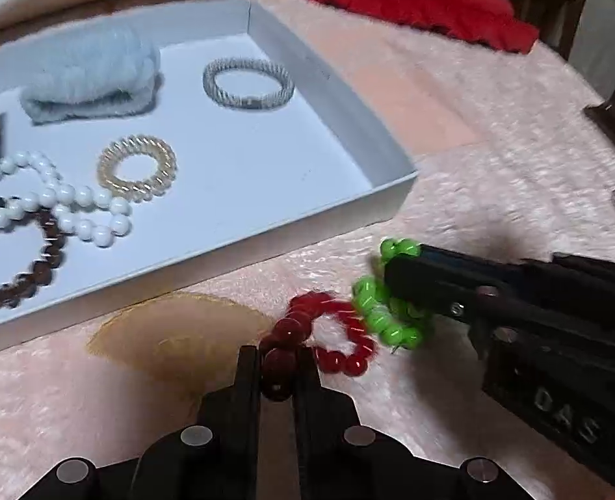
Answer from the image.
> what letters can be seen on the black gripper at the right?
das
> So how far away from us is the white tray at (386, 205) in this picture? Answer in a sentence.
Relative to the camera, the white tray at (386, 205) sits at a depth of 19.1 cm.
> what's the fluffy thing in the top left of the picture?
a light blue fuzzy band
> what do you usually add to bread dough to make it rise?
yeast
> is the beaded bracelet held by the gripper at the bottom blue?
no, it's dark red
